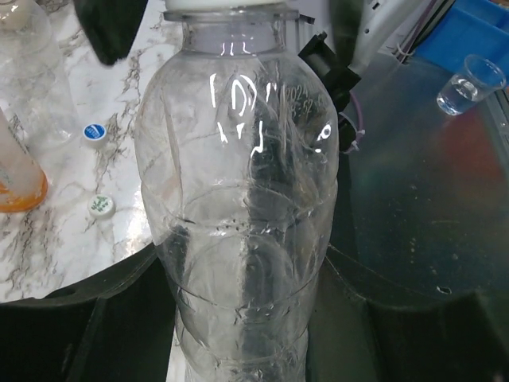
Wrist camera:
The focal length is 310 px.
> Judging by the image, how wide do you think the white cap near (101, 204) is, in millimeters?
30 mm.
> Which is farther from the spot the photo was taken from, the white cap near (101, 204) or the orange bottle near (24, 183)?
The white cap.
